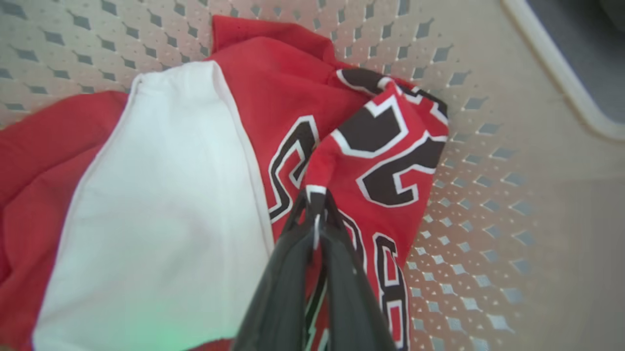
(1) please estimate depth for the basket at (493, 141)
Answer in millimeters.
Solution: 100
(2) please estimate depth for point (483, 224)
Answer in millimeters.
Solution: 115
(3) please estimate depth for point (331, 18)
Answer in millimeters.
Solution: 122
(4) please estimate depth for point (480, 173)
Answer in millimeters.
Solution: 112
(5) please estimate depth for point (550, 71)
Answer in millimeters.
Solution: 73
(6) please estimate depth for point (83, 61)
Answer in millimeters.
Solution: 110
